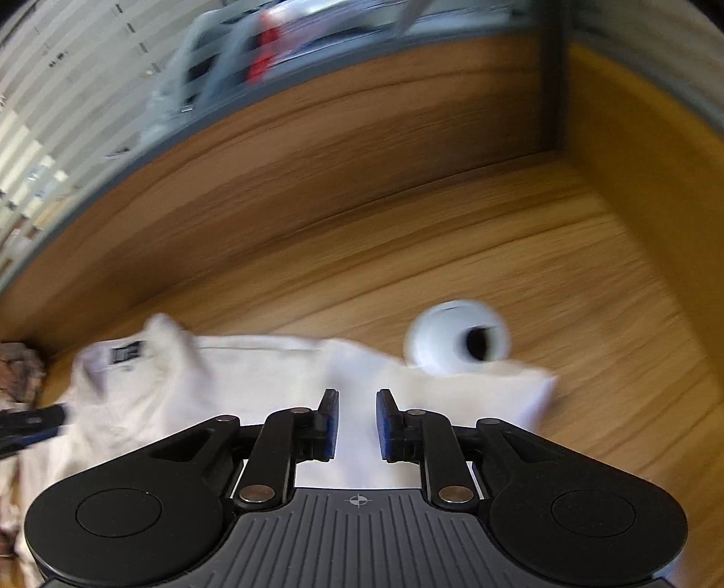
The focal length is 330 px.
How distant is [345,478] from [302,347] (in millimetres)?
83

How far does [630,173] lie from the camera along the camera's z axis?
0.612 ft

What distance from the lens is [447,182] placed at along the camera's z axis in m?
0.261

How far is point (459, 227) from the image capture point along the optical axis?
0.235 meters

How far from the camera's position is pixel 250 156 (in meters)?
0.232

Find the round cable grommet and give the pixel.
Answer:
(457, 339)

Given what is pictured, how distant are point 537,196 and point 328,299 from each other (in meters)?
0.182

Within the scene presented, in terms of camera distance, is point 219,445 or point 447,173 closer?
point 219,445

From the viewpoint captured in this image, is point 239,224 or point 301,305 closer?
point 301,305

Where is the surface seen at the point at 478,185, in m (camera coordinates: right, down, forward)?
(0.098, -0.108, 0.250)

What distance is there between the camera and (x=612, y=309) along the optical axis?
170 mm

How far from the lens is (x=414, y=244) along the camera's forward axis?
0.784 feet

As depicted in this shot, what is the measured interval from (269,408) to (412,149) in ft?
0.730

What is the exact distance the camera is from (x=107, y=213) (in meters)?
0.232

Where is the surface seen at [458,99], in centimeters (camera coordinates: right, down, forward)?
(7.8, -17.0, 21.7)

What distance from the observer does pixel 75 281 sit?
0.910 feet

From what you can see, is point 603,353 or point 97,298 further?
point 97,298
